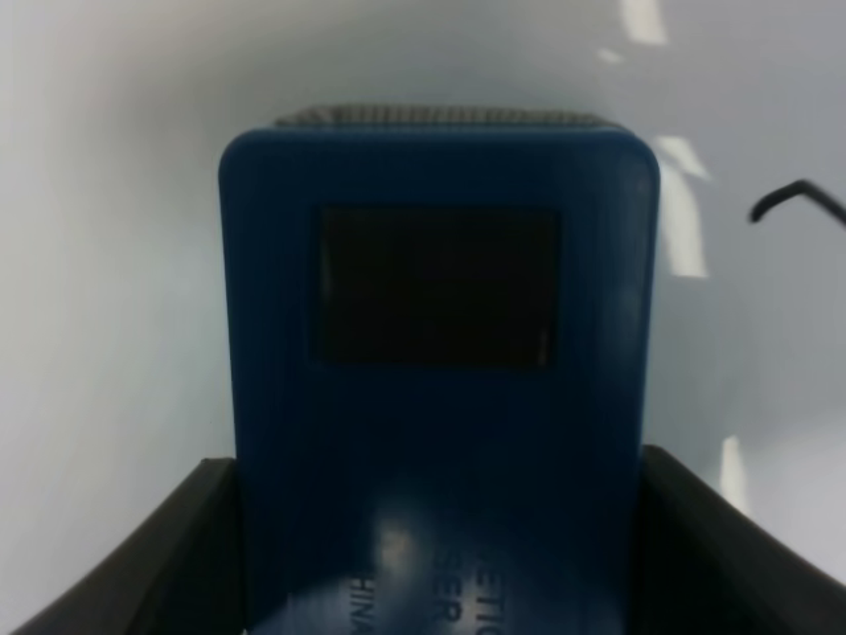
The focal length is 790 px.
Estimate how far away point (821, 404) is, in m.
0.131
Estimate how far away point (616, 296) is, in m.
0.095
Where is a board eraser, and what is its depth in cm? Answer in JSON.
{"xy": [436, 331], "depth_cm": 9.7}
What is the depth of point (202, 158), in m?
0.132
